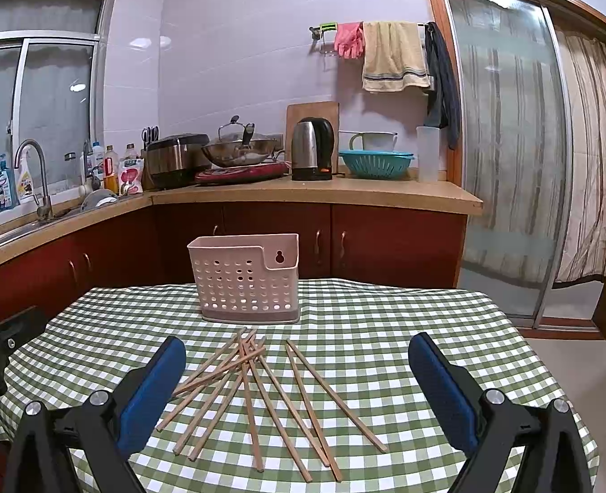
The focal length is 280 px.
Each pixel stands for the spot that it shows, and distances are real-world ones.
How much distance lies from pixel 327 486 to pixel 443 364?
0.214m

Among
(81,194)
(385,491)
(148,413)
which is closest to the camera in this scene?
(148,413)

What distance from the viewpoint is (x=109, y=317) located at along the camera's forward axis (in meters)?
0.474

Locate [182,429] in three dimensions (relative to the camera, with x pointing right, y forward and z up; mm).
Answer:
(-141, 247, -212)

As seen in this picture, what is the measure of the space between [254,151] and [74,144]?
1163mm

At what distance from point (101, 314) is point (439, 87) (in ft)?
4.447

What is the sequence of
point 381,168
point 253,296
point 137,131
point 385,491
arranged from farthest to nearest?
point 137,131
point 381,168
point 253,296
point 385,491

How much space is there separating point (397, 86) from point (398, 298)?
91.5cm

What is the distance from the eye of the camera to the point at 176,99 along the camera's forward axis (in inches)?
56.11

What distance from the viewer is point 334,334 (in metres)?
0.433

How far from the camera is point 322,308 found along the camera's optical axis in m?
0.514

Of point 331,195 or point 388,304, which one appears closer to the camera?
point 388,304

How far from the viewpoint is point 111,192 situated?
94.8cm

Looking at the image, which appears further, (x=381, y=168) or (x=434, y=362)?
(x=381, y=168)

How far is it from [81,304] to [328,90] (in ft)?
4.183

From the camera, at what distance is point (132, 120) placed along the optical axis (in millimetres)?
1335

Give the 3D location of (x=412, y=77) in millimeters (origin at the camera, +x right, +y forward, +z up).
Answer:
(447, 903, 691)

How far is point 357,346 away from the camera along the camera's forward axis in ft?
1.313

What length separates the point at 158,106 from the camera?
148.7 centimetres

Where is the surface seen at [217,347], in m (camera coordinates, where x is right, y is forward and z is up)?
(-0.137, 0.406, -0.160)

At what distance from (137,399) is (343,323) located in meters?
0.424

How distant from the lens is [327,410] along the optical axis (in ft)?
0.938

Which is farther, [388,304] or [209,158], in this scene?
[209,158]
